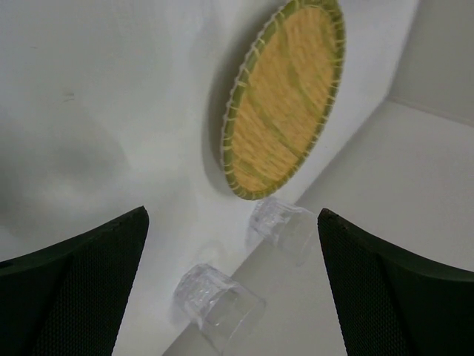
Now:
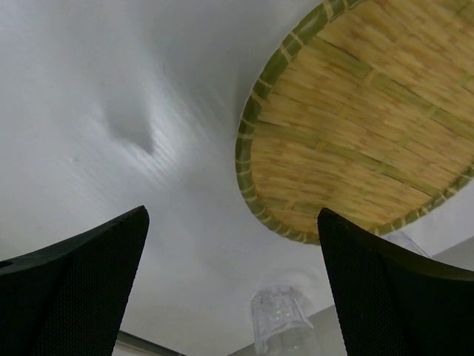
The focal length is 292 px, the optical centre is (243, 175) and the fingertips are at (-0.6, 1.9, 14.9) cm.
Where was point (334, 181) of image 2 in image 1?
[258, 143]
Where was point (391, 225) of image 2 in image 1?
[282, 180]
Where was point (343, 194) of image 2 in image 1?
[261, 155]
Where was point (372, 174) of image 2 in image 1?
[274, 140]
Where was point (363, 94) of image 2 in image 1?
[280, 75]
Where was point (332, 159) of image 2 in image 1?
[260, 124]
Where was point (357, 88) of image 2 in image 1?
[280, 69]
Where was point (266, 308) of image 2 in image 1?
[193, 289]
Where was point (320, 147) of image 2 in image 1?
[258, 111]
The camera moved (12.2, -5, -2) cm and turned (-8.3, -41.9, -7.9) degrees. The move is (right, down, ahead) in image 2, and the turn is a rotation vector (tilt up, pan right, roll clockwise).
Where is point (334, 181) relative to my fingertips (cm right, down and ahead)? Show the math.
In image 1: (258, 143)
Lens distortion: small
Corrected for the turn = (258, 143) rotated by (8.3, 41.9, 7.9) degrees = (551, 97)
Disparity in x = 551 - 334 = 217 px
Pixels from centre = 551 - 243 = 308 px
Depth = (focal length * move right - pixels from centre * move ahead) / disparity = (292 * 12.2 - 308 * (-2)) / 217 = (3562.4 - (-616)) / 217 = 4178.4 / 217 = 19.3 cm
Right of the camera = (x - centre x) * depth / focal length = (334 - 243) * 19.3 / 292 = 6.0 cm
Down from the camera = (y - centre y) * depth / focal length = (181 - 175) * 19.3 / 292 = 0.4 cm
From the fingertips = (right, down, depth) - fingertips = (6.0, 0.4, 19.3) - (-0.6, 1.9, 14.9) = (6.6, -1.5, 4.4) cm
If I closed now, would that point be between the fingertips? no
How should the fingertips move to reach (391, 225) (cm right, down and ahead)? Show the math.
In image 1: (282, 180)
Lens distortion: small
Corrected for the turn = (282, 180) rotated by (8.3, 41.9, 7.9) degrees = (588, 156)
Disparity in x = 588 - 391 = 197 px
Pixels from centre = 588 - 243 = 345 px
Depth = (focal length * move right - pixels from centre * move ahead) / disparity = (292 * 12.2 - 345 * (-2)) / 197 = (3562.4 - (-690)) / 197 = 4252.4 / 197 = 21.6 cm
Right of the camera ~ 11.1 cm
Down from the camera ~ 3.7 cm
From the fingertips = (right, down, depth) - fingertips = (11.1, 3.7, 21.6) - (-0.6, 1.9, 14.9) = (11.7, 1.8, 6.7) cm
If I closed now, would that point be between the fingertips? no
